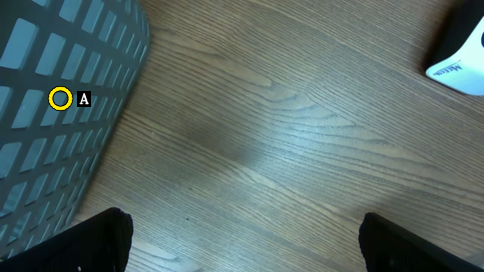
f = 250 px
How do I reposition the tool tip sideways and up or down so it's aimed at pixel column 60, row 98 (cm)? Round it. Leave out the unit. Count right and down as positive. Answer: (-13, -2)
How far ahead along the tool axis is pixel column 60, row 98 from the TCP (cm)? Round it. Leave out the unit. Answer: 10
